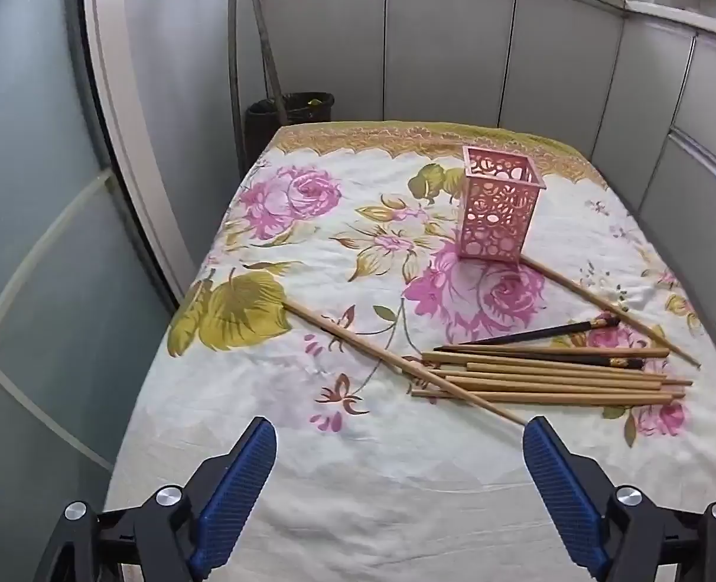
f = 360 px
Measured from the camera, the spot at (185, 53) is 59.2 centimeters away.
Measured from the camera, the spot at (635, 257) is 37.5 centimeters away.
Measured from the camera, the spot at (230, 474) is 8.1 centimeters away.
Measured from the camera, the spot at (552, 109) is 104.7 centimeters away.
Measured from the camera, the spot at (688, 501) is 15.7 centimeters away.
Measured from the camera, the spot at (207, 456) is 22.8 centimeters away.
